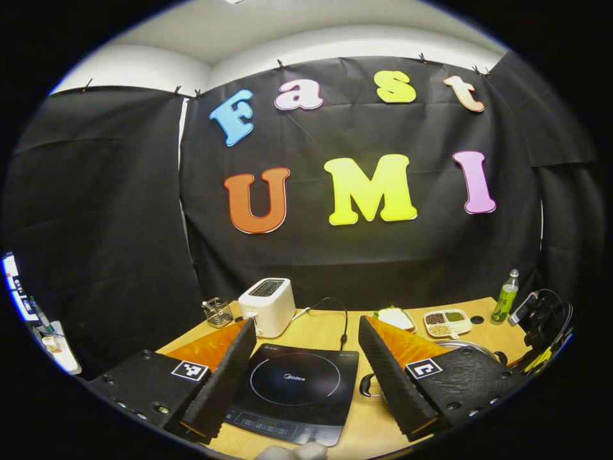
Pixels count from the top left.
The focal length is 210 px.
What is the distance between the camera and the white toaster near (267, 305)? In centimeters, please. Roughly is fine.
55 cm.
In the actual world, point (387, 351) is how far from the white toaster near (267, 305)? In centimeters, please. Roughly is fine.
52 cm.
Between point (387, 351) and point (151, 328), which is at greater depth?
Point (151, 328).
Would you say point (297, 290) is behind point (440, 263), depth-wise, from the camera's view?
Yes.
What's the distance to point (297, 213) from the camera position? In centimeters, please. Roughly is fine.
83 cm.
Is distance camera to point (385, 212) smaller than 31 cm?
No.
